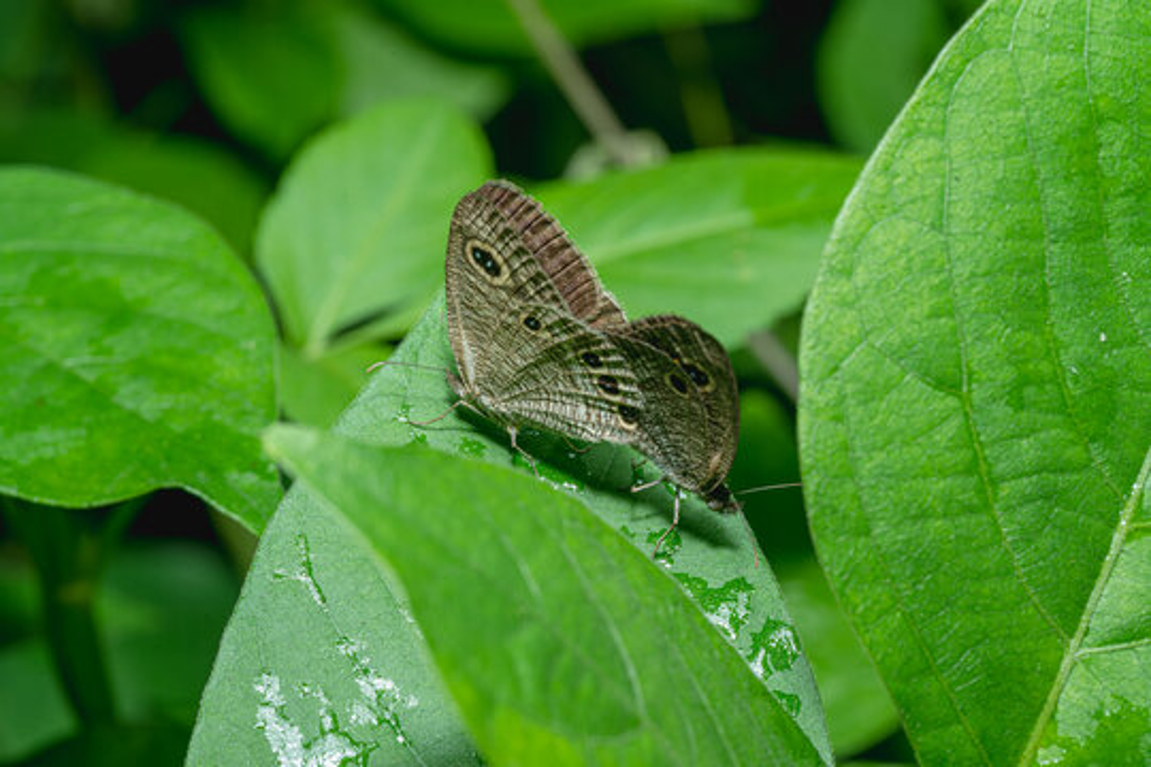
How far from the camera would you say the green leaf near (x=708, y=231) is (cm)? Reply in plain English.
22.0 cm, roughly.
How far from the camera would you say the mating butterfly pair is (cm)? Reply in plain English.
17.8 cm, roughly.
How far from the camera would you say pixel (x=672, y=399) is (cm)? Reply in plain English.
17.8 cm, roughly.
